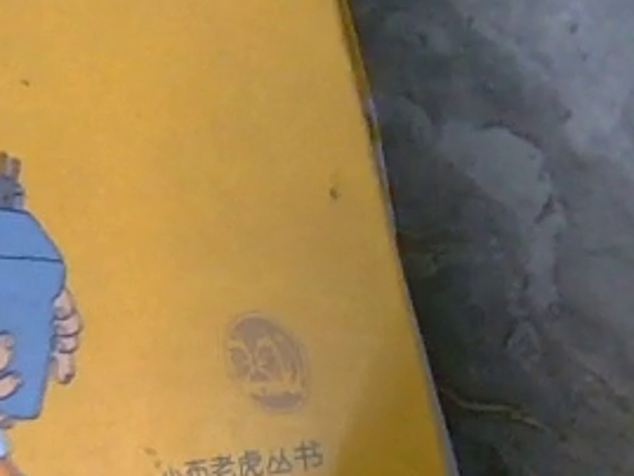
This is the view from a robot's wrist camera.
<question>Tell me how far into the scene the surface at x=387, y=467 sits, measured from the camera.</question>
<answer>0.086 m</answer>
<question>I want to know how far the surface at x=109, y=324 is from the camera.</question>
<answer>0.097 m</answer>
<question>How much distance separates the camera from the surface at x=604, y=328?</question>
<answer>0.079 m</answer>
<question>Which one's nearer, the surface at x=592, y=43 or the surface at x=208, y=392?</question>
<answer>The surface at x=592, y=43</answer>
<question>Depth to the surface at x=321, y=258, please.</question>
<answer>0.085 m</answer>
